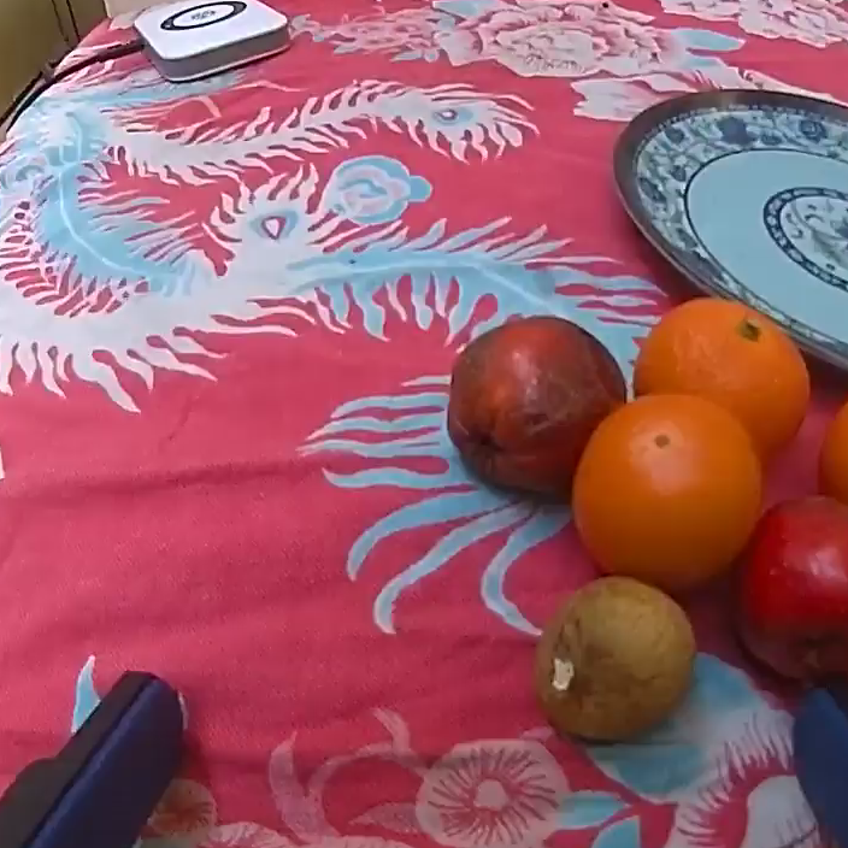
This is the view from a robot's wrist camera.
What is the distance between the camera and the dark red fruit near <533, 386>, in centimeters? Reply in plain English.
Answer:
The range from the camera to the dark red fruit near <533, 386> is 12 cm.
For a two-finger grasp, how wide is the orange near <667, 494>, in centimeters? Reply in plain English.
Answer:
Width-wise, the orange near <667, 494> comes in at 3 cm.
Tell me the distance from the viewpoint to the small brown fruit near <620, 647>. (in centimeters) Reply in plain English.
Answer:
The small brown fruit near <620, 647> is at a depth of 10 cm.
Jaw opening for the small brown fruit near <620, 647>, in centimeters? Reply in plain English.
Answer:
The small brown fruit near <620, 647> is approximately 2 cm in width.
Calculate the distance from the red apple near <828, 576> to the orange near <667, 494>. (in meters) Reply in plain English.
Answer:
Measured point to point, the red apple near <828, 576> and the orange near <667, 494> are 0.03 m apart.
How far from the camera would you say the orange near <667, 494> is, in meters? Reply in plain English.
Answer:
Measured from the camera, the orange near <667, 494> is 0.10 m away.
